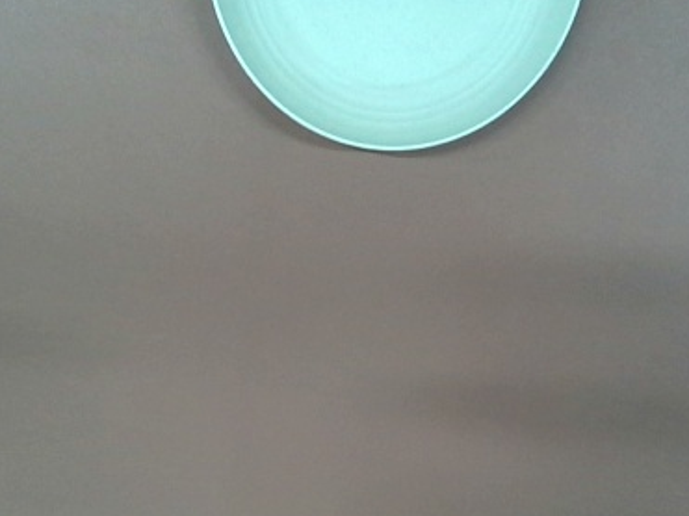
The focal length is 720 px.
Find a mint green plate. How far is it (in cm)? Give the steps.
Location: (396, 10)
Endpoints: (220, 25), (572, 25)
Span in the image = 572 − 220 = 352 px
True span ≈ 21.5 cm
Distance = focal length × true span ÷ span in the image = 720 × 21.5 ÷ 352 = 44.0 cm
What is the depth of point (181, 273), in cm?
50.6
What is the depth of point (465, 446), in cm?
55.0
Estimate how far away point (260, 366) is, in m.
0.529
